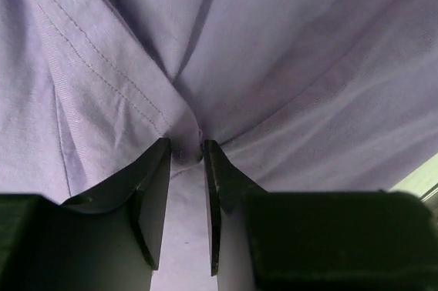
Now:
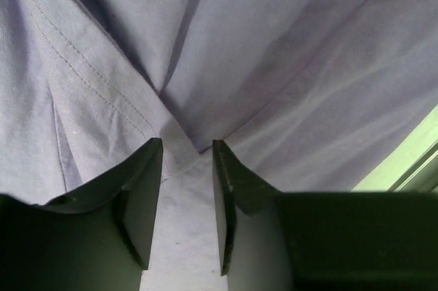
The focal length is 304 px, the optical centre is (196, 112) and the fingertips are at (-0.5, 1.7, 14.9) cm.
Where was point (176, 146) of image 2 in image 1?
[188, 140]
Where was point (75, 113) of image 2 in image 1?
[77, 100]
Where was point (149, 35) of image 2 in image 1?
[165, 12]
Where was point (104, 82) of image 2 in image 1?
[110, 66]
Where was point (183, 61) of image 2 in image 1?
[203, 43]
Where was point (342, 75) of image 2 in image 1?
[391, 65]
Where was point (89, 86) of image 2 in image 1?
[92, 70]
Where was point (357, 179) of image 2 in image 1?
[390, 184]
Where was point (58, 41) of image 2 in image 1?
[58, 16]
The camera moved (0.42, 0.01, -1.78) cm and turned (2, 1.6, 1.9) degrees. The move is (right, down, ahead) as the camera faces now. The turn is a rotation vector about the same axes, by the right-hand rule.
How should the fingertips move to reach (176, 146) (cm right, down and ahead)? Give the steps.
Match in image 1: (188, 140)
Lens distortion: small
Without the rotation = (188, 140) rotated by (-2, -1.6, -1.9) degrees = (181, 151)
Shift in x = 181 - 176 = 5 px, too small to triangulate
Depth ≈ 16.0 cm
Right of the camera = (x - centre x) * depth / focal length = (176 - 196) * 16.0 / 304 = -1.1 cm
Down from the camera = (y - centre y) * depth / focal length = (146 - 112) * 16.0 / 304 = 1.8 cm
Offset = (right, down, depth) - fingertips = (-1.1, 1.8, 16.0) - (-0.5, 1.7, 14.9) = (-0.6, 0.1, 1.1) cm
Would closing now pinch that exact spot? maybe
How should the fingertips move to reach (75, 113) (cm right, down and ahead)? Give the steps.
Match in image 1: (77, 100)
Lens distortion: small
Without the rotation = (77, 100) rotated by (-2, -1.6, -1.9) degrees = (67, 115)
Shift in x = 67 - 75 = -8 px, too small to triangulate
Depth ≈ 14.4 cm
Right of the camera = (x - centre x) * depth / focal length = (75 - 196) * 14.4 / 304 = -5.7 cm
Down from the camera = (y - centre y) * depth / focal length = (113 - 112) * 14.4 / 304 = 0.0 cm
Offset = (right, down, depth) - fingertips = (-5.7, 0.0, 14.4) - (-0.5, 1.7, 14.9) = (-5.2, -1.7, -0.5) cm
Would closing now pinch that exact spot? no
